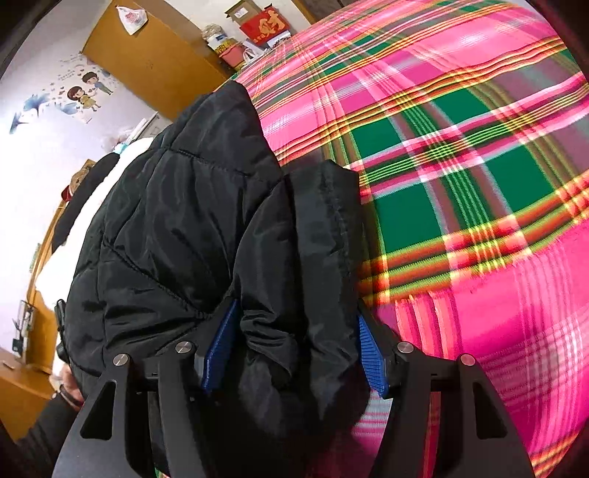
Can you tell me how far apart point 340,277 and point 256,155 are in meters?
0.077

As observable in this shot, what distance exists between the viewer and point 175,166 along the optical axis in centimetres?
11.8

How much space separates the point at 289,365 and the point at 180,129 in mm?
154

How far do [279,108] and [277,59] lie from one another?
38.0 centimetres

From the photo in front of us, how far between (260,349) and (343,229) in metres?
0.067

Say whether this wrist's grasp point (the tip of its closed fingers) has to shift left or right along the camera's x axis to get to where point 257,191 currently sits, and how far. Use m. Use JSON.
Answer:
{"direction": "left", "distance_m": 0.019}

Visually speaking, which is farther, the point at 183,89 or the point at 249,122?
the point at 183,89

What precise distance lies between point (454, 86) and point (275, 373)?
23.8cm

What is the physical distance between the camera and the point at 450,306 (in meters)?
0.083

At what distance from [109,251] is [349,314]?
0.155m

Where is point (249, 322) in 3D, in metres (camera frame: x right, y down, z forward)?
(-0.020, 0.035, 0.100)

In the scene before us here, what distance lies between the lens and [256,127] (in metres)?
0.119

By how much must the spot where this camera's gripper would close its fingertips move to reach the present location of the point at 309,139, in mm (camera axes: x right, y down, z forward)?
(15, -139, 70)

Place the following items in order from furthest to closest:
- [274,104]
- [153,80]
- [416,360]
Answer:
[153,80], [274,104], [416,360]

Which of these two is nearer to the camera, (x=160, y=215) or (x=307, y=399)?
(x=307, y=399)

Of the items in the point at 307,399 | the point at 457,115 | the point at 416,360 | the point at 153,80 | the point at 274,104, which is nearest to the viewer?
the point at 416,360

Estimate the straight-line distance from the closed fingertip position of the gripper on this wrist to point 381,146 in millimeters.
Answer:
127

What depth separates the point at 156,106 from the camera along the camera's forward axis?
1696mm

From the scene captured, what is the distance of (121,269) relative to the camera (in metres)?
0.114

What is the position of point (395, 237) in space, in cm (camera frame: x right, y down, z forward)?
(5.6, -0.5, 11.4)

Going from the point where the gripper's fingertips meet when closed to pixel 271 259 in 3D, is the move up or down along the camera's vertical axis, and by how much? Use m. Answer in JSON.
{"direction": "up", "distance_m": 0.031}

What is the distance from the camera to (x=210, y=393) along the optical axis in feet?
0.213

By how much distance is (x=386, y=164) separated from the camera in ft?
0.445

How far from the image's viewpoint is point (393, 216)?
0.393ft

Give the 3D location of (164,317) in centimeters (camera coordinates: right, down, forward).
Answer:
(-7.2, 3.9, 10.8)

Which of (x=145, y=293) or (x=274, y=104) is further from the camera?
(x=274, y=104)

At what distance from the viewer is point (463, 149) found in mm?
101
